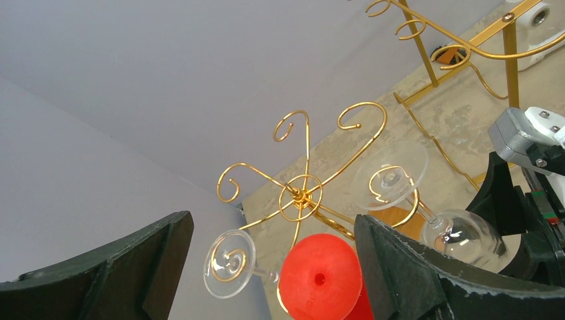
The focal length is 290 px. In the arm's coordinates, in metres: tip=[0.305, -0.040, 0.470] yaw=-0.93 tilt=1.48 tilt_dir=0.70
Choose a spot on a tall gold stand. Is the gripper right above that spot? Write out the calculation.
Tall gold stand: pixel (505, 25)
Going straight down, the gripper lands at: (440, 314)
Gap right in the image ≈ 0.174 m
Gap up in the image ≈ 0.193 m
Image right, in the arm's axes = (cos(yaw), sin(yaw)) = (cos(-0.93), sin(-0.93)) = (0.598, -0.802)
Image up, in the arm's axes = (-sin(yaw), cos(yaw)) = (0.802, 0.598)
Move = gap right × image right + gap up × image up = 0.174 × (0.598, -0.802) + 0.193 × (0.802, 0.598) = (0.259, -0.024) m
New position = tip + move = (0.305, -0.040) + (0.259, -0.024) = (0.564, -0.064) m
Distance to move = √(0.259² + (-0.024)²) = 0.260 m
Lined up (within 0.02 m)? 0.260 ≥ 0.02, so no
